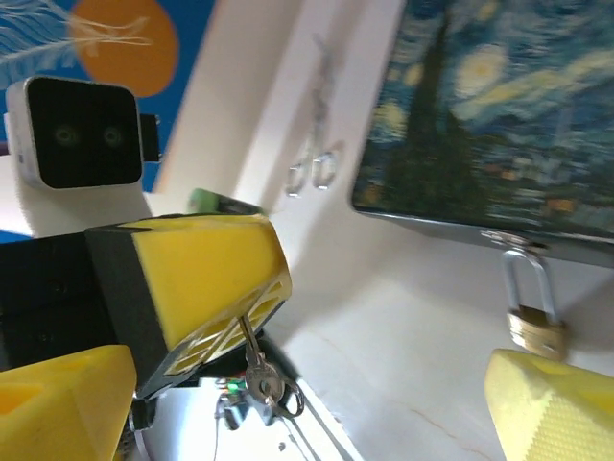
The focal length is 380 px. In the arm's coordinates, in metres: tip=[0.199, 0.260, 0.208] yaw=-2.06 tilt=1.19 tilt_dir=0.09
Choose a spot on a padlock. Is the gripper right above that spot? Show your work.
Padlock: pixel (534, 327)
Going straight down, the gripper lands at: (604, 387)
Gap right in the picture ≈ -0.016 m
Gap up in the picture ≈ 0.031 m
Picture right, in the arm's axes = (cos(yaw), sin(yaw)) = (cos(-2.06), sin(-2.06)) = (-0.470, -0.883)
Picture up, in the arm's axes = (-sin(yaw), cos(yaw)) = (0.883, -0.470)
Move = gap right * picture right + gap up * picture up = -0.016 * (-0.470, -0.883) + 0.031 * (0.883, -0.470) = (0.035, 0.000) m
New position = tip + move = (0.199, 0.260) + (0.035, 0.000) = (0.234, 0.260) m
Distance to move = sqrt(0.035^2 + 0.000^2) = 0.035 m
Lined up (within 0.02 m)? 0.035 >= 0.02, so no
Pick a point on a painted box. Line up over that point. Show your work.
Painted box: pixel (500, 115)
Going straight down, the gripper lands at: (604, 387)
Gap right in the picture ≈ 0.017 m, after correcting for the viewing angle (in raw pixels, the point is left of the landing spot)
Gap up in the picture ≈ 0.128 m
Picture right, in the arm's axes = (cos(yaw), sin(yaw)) = (cos(-2.06), sin(-2.06)) = (-0.470, -0.883)
Picture up, in the arm's axes = (-sin(yaw), cos(yaw)) = (0.883, -0.470)
Move = gap right * picture right + gap up * picture up = 0.017 * (-0.470, -0.883) + 0.128 * (0.883, -0.470) = (0.105, -0.075) m
New position = tip + move = (0.199, 0.260) + (0.105, -0.075) = (0.304, 0.185) m
Distance to move = sqrt(0.105^2 + (-0.075)^2) = 0.129 m
Lined up before moving (within 0.02 m)? 0.129 >= 0.02, so no
